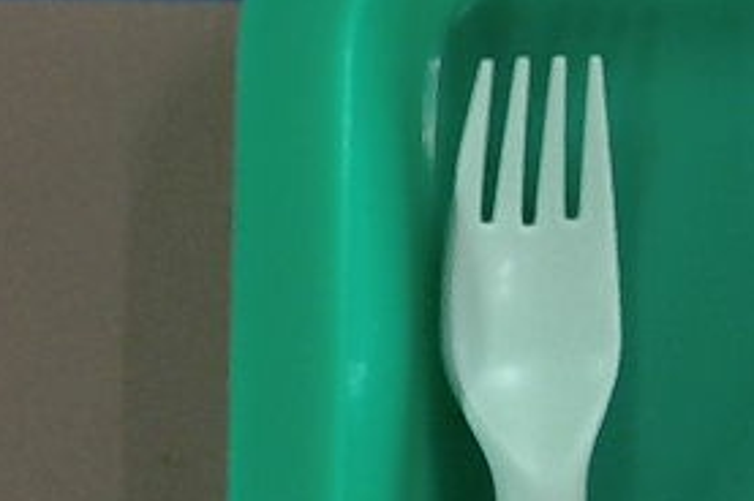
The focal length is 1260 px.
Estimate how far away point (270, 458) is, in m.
0.16
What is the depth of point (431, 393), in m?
0.18
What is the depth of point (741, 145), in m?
0.19
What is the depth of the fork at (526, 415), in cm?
17.0
